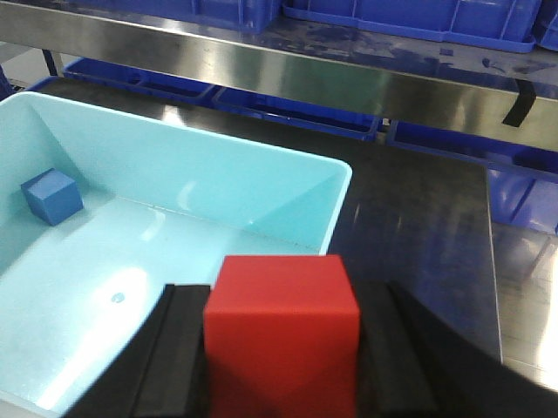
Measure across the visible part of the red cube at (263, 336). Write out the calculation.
Physical span ≈ 3.3 cm
Edge pixels: (204, 336), (359, 336)
Span in the image = 359 − 204 = 155 px
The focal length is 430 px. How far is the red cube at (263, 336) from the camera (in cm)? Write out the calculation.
Distance from the camera = focal length × physical span ÷ span in the image = 430 × 3.3 ÷ 155 = 9.2 cm
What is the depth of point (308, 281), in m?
0.10
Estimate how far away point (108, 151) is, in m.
0.42
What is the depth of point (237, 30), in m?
0.57
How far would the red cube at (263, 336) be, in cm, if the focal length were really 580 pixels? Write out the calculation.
Distance from the camera = focal length × physical span ÷ span in the image = 580 × 3.3 ÷ 155 = 12.3 cm
